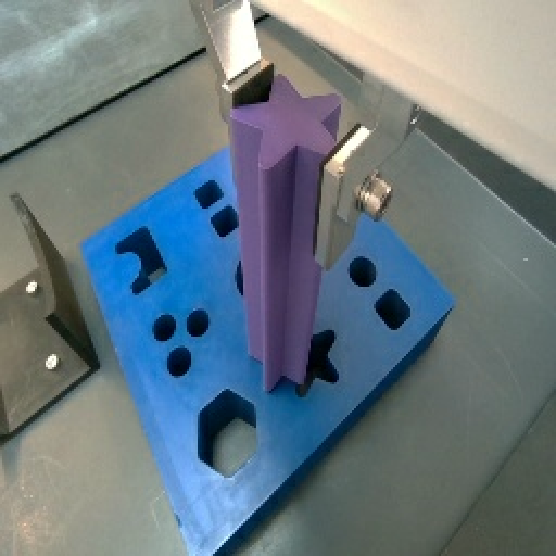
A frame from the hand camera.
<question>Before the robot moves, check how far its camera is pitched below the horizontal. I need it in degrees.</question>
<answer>approximately 56 deg</answer>
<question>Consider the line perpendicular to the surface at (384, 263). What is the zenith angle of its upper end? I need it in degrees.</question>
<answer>approximately 0 deg</answer>
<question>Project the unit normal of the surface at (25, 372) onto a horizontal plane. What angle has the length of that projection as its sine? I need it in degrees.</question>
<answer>approximately 1 deg</answer>
